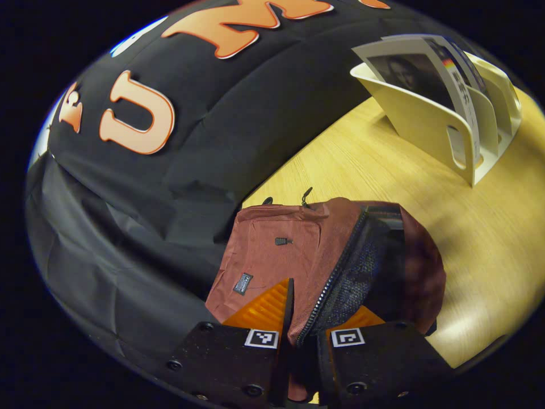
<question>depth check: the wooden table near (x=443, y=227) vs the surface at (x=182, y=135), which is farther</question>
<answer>The surface at (x=182, y=135)</answer>
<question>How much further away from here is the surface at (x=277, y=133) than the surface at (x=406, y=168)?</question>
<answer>0.243 m</answer>
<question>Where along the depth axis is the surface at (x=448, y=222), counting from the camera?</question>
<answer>0.169 m</answer>
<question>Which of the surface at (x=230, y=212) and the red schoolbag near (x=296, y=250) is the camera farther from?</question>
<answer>The surface at (x=230, y=212)</answer>
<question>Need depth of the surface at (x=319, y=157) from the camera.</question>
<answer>0.497 m</answer>
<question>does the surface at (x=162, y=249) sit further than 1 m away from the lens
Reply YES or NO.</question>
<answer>NO</answer>
